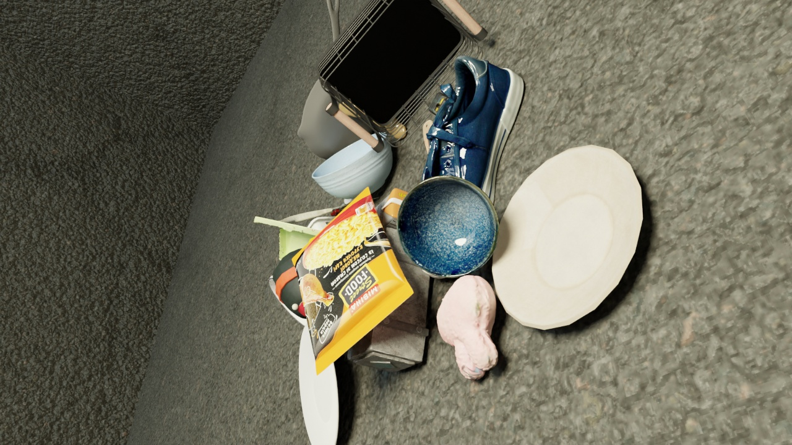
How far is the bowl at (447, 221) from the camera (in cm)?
64.7
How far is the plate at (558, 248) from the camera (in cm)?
56.3
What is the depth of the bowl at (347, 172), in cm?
100.2
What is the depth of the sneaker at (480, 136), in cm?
72.1
